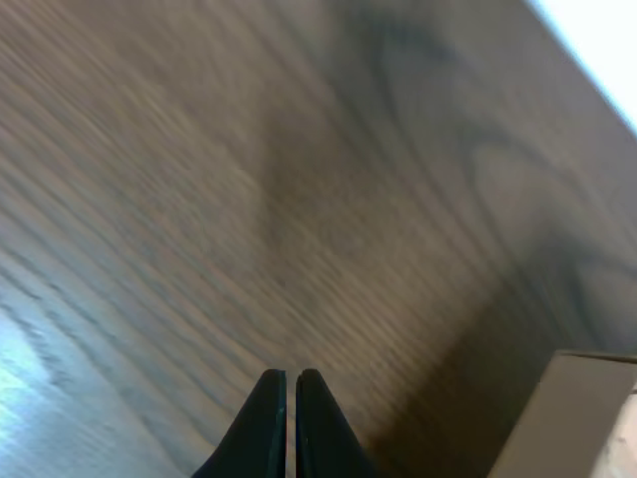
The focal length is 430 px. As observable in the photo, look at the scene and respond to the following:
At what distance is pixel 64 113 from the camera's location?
19.4 centimetres

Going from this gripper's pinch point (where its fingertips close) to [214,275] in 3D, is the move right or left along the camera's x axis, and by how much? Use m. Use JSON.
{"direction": "left", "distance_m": 0.047}

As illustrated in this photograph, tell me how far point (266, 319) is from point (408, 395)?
0.10m

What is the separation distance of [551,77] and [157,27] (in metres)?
0.24

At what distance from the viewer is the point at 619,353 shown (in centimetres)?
31.4

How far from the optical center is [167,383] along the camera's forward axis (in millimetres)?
213

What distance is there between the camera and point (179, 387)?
215 millimetres

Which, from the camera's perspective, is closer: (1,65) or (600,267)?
(1,65)

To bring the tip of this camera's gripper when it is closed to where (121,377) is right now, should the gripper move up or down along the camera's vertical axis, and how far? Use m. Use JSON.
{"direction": "down", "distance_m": 0.035}

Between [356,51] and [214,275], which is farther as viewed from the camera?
[356,51]

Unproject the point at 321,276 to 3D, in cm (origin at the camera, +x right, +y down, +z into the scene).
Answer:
(0.1, 2.1, 23.9)

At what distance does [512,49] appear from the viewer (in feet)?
0.91

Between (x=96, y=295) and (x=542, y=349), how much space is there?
0.897 ft

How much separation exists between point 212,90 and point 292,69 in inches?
1.76

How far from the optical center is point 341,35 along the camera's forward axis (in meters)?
0.24

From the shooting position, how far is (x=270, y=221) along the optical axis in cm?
22.9

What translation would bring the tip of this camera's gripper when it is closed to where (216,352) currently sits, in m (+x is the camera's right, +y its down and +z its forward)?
(-0.046, 0.025, 0.126)

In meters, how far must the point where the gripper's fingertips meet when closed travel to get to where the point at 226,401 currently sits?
0.14

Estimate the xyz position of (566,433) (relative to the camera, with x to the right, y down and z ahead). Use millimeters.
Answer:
(97, 76, 174)

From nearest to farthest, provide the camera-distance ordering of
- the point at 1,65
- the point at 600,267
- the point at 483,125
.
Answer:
the point at 1,65, the point at 483,125, the point at 600,267

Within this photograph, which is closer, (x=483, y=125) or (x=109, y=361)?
(x=109, y=361)

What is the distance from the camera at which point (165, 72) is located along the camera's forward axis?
0.685 feet

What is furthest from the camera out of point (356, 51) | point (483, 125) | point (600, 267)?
point (600, 267)

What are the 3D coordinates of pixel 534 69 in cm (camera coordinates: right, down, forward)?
(13.7, -10.8, 28.3)

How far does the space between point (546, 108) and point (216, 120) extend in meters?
0.21

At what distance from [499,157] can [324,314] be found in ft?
0.48

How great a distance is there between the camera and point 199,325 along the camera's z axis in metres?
0.22
